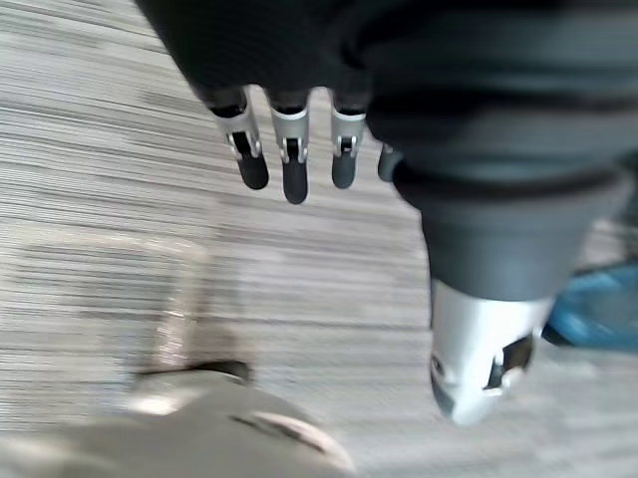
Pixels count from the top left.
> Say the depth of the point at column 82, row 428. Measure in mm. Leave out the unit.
198
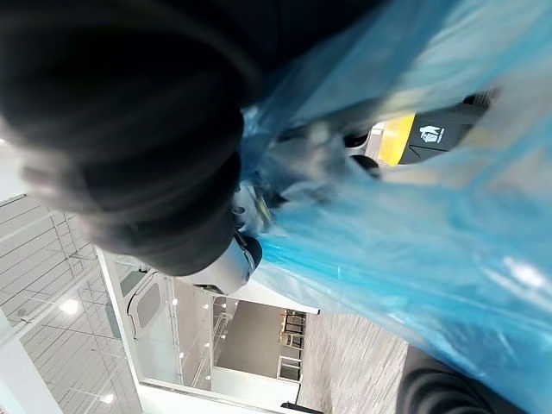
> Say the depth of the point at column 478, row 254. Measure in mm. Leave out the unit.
146
